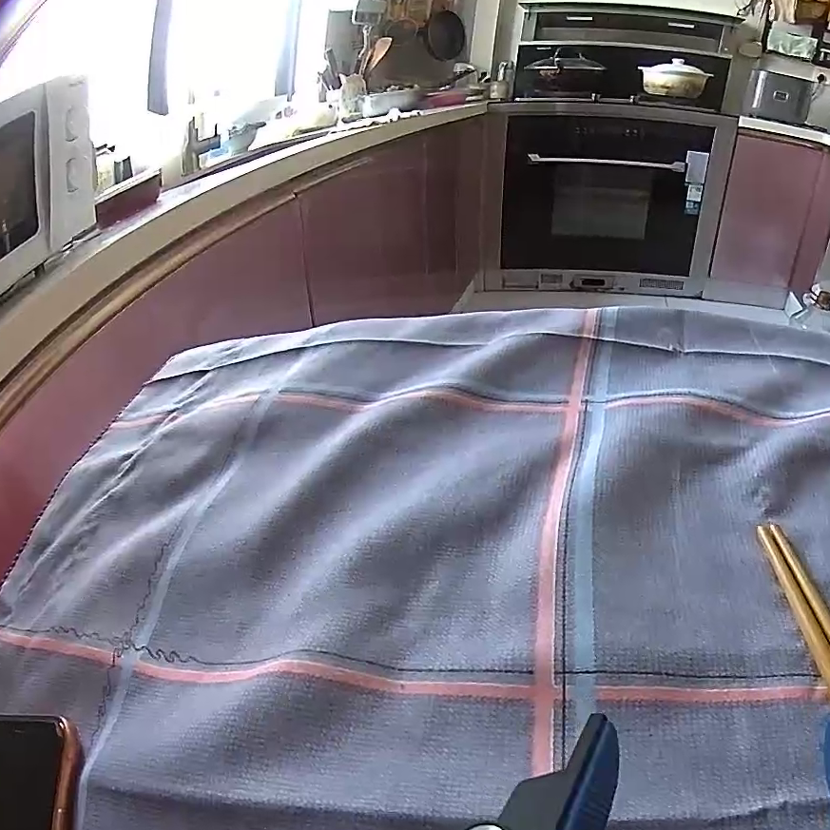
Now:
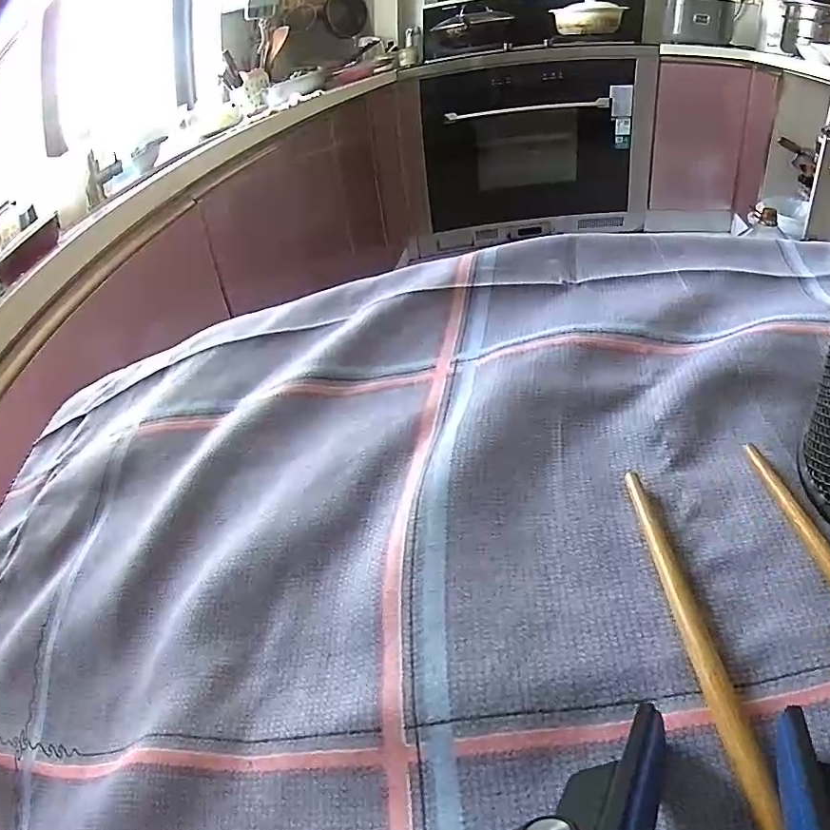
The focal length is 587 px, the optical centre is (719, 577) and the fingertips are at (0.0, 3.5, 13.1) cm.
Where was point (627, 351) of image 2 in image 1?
[731, 417]
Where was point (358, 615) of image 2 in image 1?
[514, 585]
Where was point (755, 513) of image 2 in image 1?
[827, 556]
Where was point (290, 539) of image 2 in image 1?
[448, 517]
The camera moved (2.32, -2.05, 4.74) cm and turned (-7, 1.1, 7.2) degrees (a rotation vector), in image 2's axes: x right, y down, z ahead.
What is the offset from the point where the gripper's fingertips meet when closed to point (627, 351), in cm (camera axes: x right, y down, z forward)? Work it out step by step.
In image 1: (731, 417)
Lens distortion: too large to triangulate
Depth by eye ≈ 20.7 cm
Right of the camera ≈ -3.5 cm
Down from the camera ≈ -8.5 cm
Offset = (right, down, depth) − fingertips = (-3.5, -8.5, 20.7) − (0.0, 3.5, 13.1) = (-3.5, -12.0, 7.6) cm
Is that point where the fingertips would close? no
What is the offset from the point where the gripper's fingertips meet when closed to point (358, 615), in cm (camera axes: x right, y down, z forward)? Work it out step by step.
In image 1: (514, 585)
Lens distortion: too large to triangulate
Depth by eye ≈ 13.0 cm
Right of the camera ≈ -9.3 cm
Down from the camera ≈ 1.0 cm
Offset = (right, down, depth) − fingertips = (-9.3, 1.0, 13.0) − (0.0, 3.5, 13.1) = (-9.3, -2.5, -0.1) cm
Is that point where the fingertips would close? no
